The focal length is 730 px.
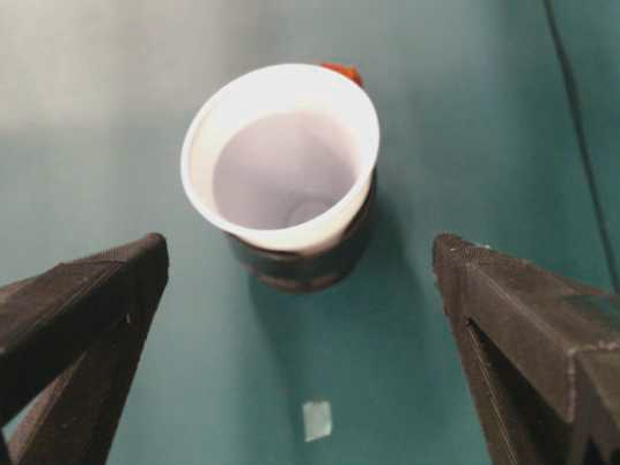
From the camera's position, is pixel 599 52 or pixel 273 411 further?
pixel 599 52

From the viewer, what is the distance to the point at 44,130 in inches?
15.72

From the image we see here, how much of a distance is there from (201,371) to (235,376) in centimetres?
1.6

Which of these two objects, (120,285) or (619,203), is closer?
(120,285)

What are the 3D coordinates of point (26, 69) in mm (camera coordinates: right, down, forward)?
(-161, -92, 414)

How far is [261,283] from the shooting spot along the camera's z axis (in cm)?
36.0

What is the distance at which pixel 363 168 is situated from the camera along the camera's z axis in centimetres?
28.5

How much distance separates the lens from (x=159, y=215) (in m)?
0.38

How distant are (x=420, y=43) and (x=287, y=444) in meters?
0.23

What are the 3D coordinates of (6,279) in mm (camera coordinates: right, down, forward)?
(-154, 24, 369)

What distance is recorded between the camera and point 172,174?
1.264 ft

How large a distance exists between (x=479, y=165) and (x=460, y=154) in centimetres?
1.1

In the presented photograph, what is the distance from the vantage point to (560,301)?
8.1cm

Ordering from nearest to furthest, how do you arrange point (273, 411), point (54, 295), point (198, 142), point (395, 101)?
point (54, 295) < point (198, 142) < point (273, 411) < point (395, 101)

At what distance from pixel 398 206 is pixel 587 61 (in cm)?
13.8

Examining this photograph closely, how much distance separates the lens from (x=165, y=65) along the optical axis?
1.345ft

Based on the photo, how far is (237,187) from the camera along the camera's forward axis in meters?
0.33

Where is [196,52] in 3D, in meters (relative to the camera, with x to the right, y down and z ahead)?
(-0.064, -0.101, 0.412)

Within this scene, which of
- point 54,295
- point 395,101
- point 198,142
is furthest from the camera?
point 395,101

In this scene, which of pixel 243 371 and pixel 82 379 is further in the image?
pixel 243 371

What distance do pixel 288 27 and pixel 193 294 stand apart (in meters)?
0.16

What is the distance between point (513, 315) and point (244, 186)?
0.26 metres

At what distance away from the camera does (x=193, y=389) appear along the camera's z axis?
34.3 centimetres
